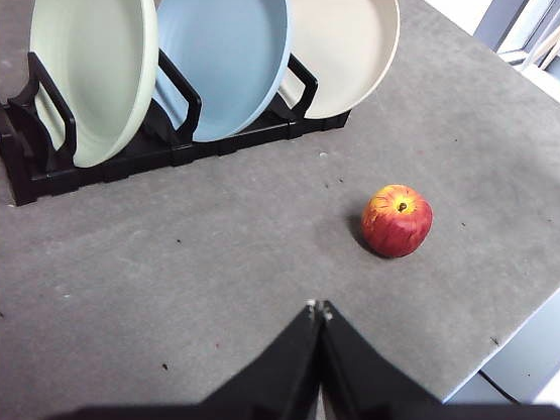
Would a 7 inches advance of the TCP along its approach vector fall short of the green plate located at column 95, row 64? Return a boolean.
true

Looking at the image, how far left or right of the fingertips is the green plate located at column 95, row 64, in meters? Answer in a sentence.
In the left-right direction, the green plate located at column 95, row 64 is displaced from the claw by 0.208 meters to the left.

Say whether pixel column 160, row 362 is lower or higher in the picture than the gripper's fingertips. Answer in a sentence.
In the picture, pixel column 160, row 362 appears lower than the gripper's fingertips.

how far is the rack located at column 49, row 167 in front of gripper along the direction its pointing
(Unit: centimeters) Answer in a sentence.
Along the tool axis, the rack located at column 49, row 167 sits beyond the tool tip by 28.7 centimeters.

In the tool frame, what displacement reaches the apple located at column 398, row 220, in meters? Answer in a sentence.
In the end effector's frame, the offset from the fingertips to the apple located at column 398, row 220 is 0.079 meters to the right, 0.085 meters down and 0.315 meters forward.

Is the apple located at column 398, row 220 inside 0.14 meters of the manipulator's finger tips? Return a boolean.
false

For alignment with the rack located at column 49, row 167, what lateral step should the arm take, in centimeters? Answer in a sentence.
In the left-right direction, the rack located at column 49, row 167 is displaced from the claw by 24.0 centimeters to the left.

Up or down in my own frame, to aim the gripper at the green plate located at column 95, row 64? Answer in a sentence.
In the tool frame, pointing straight at the green plate located at column 95, row 64 requires the gripper to move up.

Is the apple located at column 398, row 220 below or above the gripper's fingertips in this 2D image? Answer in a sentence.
The apple located at column 398, row 220 appears above the gripper's fingertips in the 2D image.

